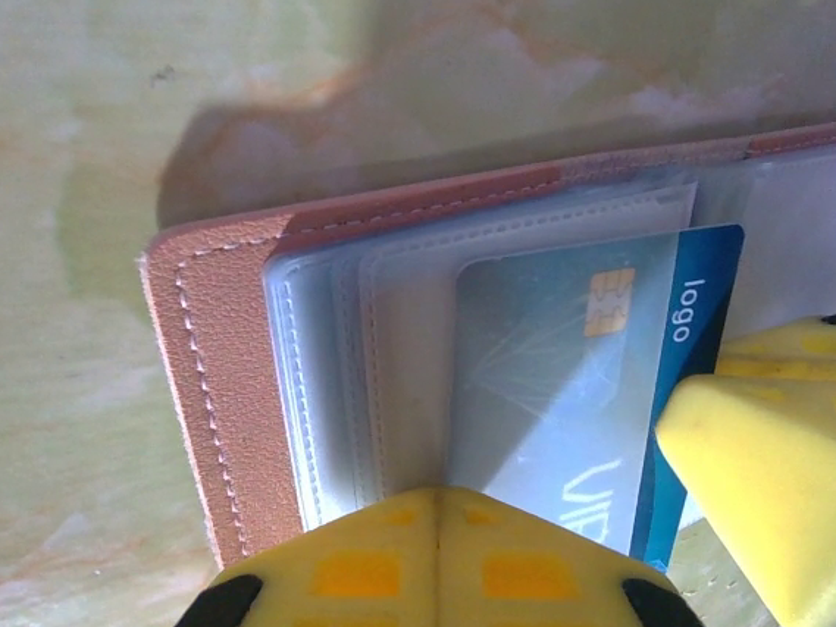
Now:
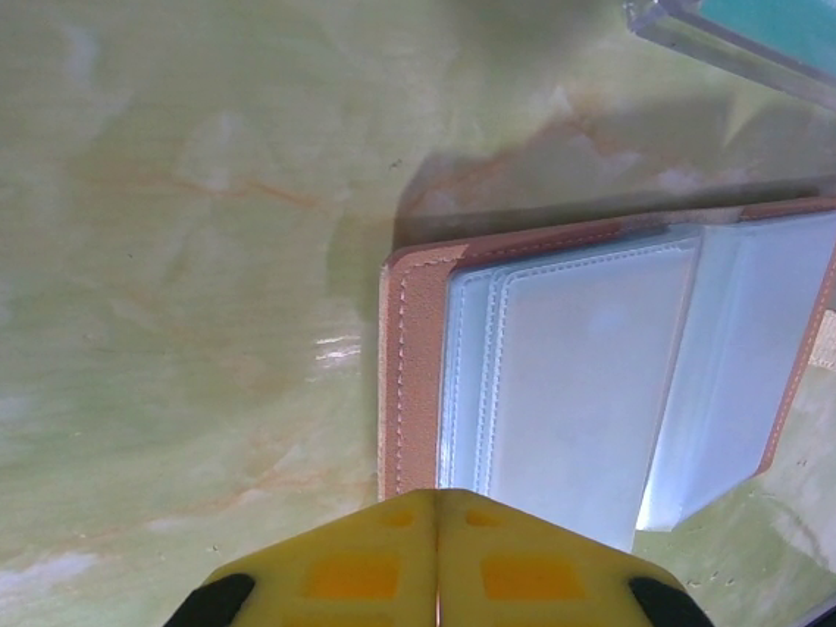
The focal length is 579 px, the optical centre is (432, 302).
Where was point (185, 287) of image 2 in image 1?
out of view
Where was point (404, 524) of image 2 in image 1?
on the gripper
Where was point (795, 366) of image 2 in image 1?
hidden
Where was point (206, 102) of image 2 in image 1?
out of view
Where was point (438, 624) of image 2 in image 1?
on the gripper
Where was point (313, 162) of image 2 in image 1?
out of view
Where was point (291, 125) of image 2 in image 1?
out of view
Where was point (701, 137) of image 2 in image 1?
[697, 37]
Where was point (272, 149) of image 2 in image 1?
out of view
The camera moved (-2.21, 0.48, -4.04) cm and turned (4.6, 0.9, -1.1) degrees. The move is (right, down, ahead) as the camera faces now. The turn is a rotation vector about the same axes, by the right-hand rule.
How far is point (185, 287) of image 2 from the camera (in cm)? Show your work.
Same point in image 1: out of view, so can't triangulate
Depth by eye ≈ 9.0 cm
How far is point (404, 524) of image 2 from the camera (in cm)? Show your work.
Same point in image 1: it moves with the camera, so can't triangulate
Depth by eye ≈ 7.7 cm
